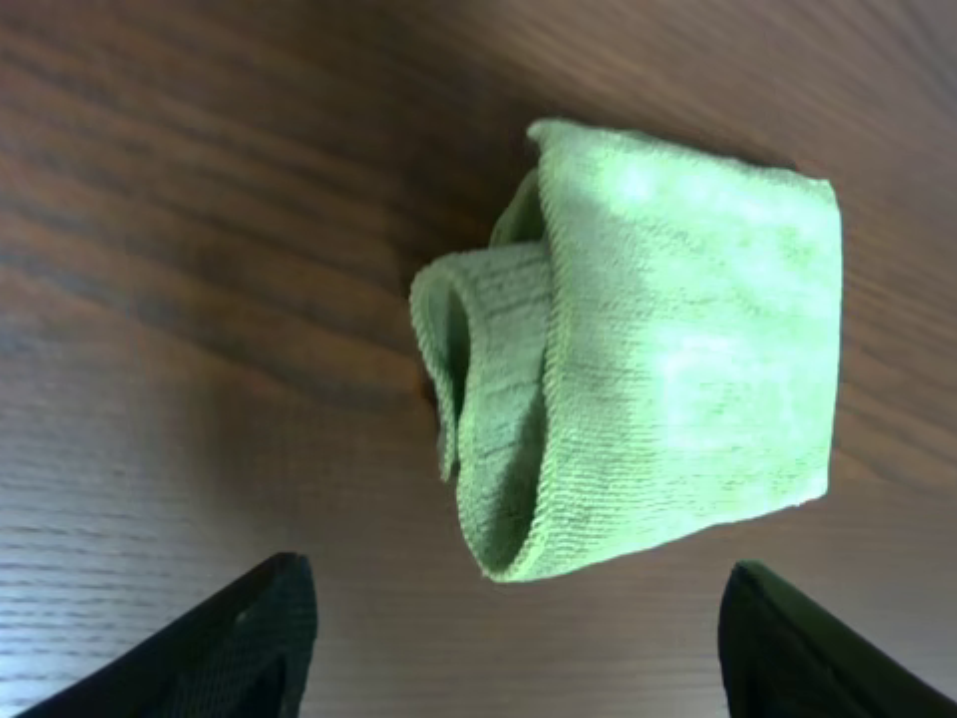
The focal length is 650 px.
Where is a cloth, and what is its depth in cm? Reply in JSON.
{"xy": [631, 336], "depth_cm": 17.0}
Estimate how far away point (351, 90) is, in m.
0.181
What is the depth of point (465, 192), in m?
0.198
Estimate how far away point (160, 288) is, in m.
0.160
